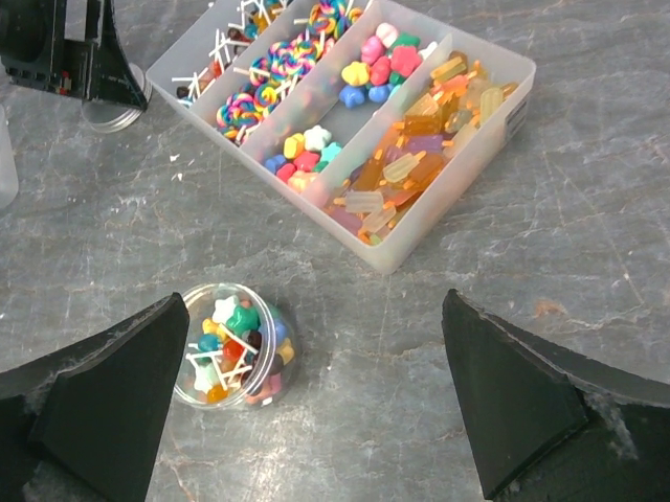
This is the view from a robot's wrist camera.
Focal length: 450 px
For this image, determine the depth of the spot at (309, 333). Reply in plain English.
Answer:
Maybe 13.3 in.
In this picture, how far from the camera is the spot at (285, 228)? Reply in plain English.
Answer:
Estimated at 14.8 in.
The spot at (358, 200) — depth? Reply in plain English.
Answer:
Estimated at 13.2 in.
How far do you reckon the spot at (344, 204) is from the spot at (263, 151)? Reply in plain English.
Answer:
Roughly 3.5 in.
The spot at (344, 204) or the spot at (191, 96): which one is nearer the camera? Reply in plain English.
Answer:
The spot at (344, 204) sits closer.
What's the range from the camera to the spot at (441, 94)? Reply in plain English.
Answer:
The depth is 13.3 in.
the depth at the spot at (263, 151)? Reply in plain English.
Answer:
The depth is 14.6 in.
